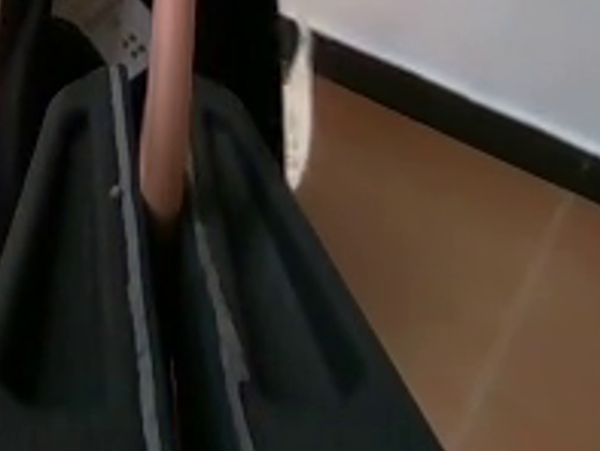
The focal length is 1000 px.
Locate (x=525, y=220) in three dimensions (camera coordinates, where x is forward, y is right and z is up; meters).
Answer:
(1.640, 0.334, 0.011)

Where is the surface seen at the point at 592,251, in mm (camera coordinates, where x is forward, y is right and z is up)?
(1627, 425, -34)

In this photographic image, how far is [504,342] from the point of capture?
1.49 meters

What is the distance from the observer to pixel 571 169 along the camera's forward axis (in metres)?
1.63

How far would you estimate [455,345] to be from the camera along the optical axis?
147.1 centimetres

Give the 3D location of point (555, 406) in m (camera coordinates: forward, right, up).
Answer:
(1.447, 0.328, -0.239)

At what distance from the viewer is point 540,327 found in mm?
1520

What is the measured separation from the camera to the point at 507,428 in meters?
1.41

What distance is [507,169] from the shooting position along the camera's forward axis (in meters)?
1.70

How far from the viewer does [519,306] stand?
1.54 meters

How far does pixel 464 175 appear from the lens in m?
1.68

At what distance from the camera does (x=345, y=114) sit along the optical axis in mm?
1714
